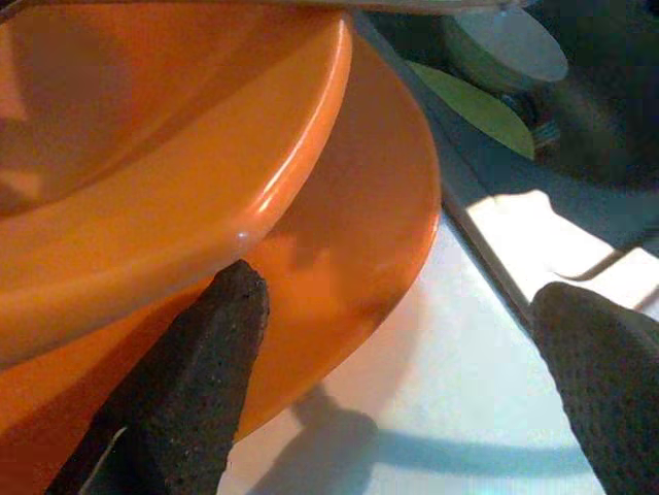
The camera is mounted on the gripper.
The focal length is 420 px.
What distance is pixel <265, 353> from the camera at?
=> 10.2 cm from the camera.
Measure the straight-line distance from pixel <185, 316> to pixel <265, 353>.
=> They're about 3.3 cm apart.
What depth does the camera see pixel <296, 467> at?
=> About 9.9 cm.
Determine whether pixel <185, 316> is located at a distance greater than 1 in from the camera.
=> Yes
